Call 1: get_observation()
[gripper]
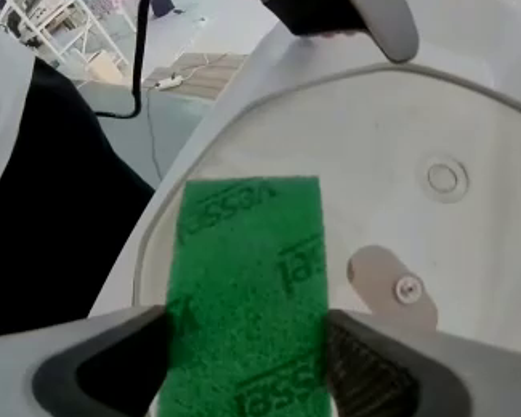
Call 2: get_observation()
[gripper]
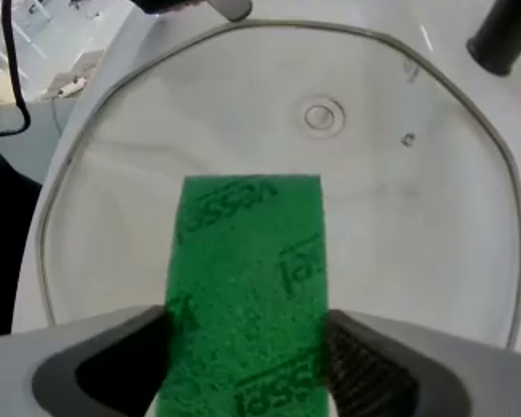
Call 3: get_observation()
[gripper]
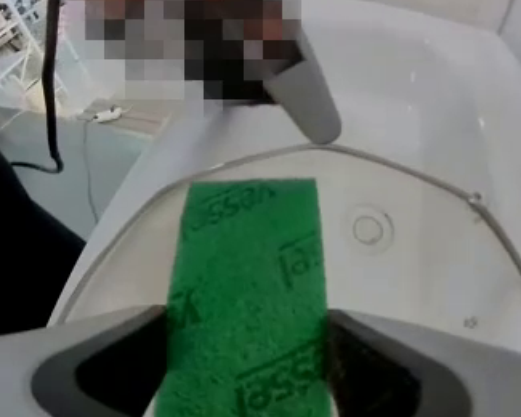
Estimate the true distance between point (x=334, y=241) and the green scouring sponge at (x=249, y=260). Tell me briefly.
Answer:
Best guess: 18.9 centimetres.
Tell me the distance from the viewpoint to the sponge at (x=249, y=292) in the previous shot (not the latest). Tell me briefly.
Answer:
About 9.5 centimetres.
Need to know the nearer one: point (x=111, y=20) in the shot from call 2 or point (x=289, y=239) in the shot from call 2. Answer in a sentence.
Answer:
Point (x=289, y=239) in the shot from call 2 sits closer.
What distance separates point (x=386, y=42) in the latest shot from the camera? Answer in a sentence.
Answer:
It's about 29.2 centimetres away.
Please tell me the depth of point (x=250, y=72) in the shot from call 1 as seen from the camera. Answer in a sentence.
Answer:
The camera is 18.9 centimetres from point (x=250, y=72) in the shot from call 1.
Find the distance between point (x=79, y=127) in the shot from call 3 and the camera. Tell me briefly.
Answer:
Roughly 149.5 centimetres from the viewpoint.
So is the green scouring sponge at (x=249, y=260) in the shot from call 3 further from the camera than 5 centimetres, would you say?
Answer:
yes
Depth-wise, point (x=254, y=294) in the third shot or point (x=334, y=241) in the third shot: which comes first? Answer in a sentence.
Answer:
Point (x=254, y=294) in the third shot is the nearer one.
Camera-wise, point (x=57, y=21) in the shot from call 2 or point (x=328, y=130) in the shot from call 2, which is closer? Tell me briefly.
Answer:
Should be point (x=328, y=130) in the shot from call 2.
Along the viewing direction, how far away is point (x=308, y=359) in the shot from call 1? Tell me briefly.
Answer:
Estimated at 8.3 centimetres.
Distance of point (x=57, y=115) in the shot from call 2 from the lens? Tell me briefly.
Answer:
126.3 centimetres from the camera.
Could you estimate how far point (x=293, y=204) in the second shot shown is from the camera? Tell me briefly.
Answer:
Looks like 10.5 centimetres.
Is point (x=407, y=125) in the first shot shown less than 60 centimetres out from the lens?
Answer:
yes
